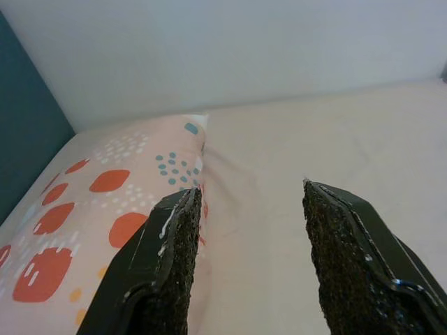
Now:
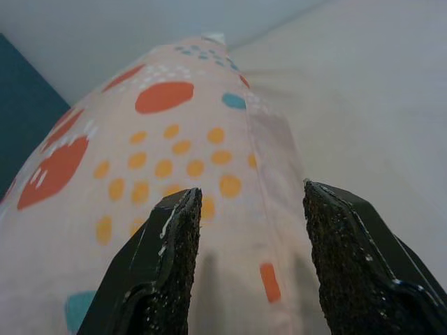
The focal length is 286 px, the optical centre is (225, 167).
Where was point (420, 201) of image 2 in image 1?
out of view
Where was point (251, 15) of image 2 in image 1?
[239, 85]
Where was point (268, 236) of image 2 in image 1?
out of view
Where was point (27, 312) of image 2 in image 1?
out of view
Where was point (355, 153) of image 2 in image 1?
[251, 281]
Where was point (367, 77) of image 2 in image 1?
[288, 210]
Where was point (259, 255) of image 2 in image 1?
out of view
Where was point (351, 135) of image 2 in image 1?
[256, 263]
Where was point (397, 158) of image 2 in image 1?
[271, 299]
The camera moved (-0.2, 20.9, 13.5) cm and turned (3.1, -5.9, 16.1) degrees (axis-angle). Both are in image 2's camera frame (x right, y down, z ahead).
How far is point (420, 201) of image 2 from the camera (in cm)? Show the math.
Same point in image 1: out of view, so can't triangulate
Depth by eye ≈ 25.2 cm
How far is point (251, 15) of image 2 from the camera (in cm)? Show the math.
Same point in image 1: (239, 85)
Lens distortion: small
With the camera's turn undone = (239, 85) rotated by (-3.1, 5.9, -16.1) degrees = (247, 96)
Disparity in y = 96 - 15 = 81 px
Pixels from centre = 96 - 167 = -71 px
Depth = (focal length · move down - pixels from centre · move ahead) / disparity = (286 · 20.9 - (-71) · 13.5) / 81 = (5977.4 - (-958.5)) / 81 = 6935.9 / 81 = 85.6 cm
